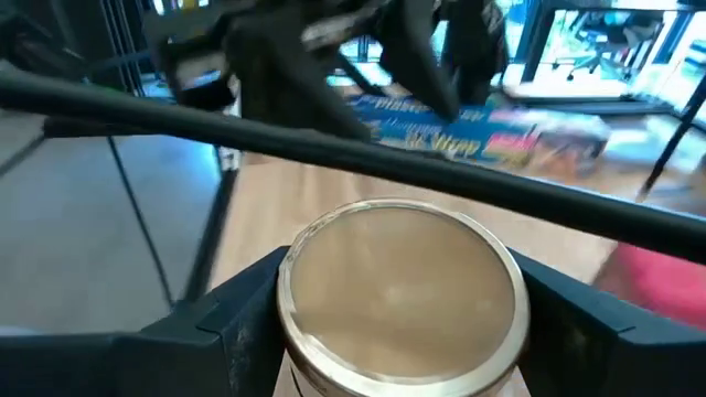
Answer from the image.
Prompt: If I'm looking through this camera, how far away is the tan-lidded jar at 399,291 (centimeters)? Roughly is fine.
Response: 8cm

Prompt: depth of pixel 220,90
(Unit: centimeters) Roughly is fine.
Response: 19cm

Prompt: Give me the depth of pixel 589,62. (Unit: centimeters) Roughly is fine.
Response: 306cm

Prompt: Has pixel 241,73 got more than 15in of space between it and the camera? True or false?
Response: false

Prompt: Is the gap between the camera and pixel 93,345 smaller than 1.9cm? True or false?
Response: false

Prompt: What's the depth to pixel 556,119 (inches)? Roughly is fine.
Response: 18in

